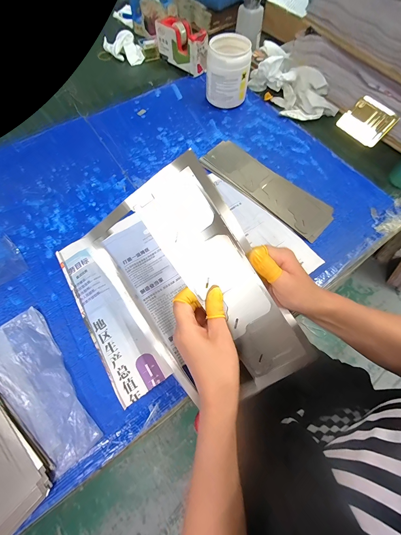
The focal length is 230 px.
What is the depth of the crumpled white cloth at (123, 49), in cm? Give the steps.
Edges: (121, 30), (136, 65)
Physical span: about 10.8 cm
Span in the image = sqrt((136 - 121)^2 + (65 - 30)^2) = 38 px
Distance = focal length * physical span / span in the image = 230 * 10.8 / 38 = 65.4 cm
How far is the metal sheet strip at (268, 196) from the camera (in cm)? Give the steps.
Edges: (213, 148), (325, 228)
Physical span: about 27.5 cm
Span in the image = sqrt((325 - 213)^2 + (228 - 148)^2) = 138 px
Distance = focal length * physical span / span in the image = 230 * 27.5 / 138 = 45.8 cm
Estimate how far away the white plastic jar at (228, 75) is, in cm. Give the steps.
Edges: (231, 33), (224, 109)
Physical span: about 17.4 cm
Span in the image = sqrt((231 - 224)^2 + (109 - 33)^2) = 76 px
Distance = focal length * physical span / span in the image = 230 * 17.4 / 76 = 52.7 cm
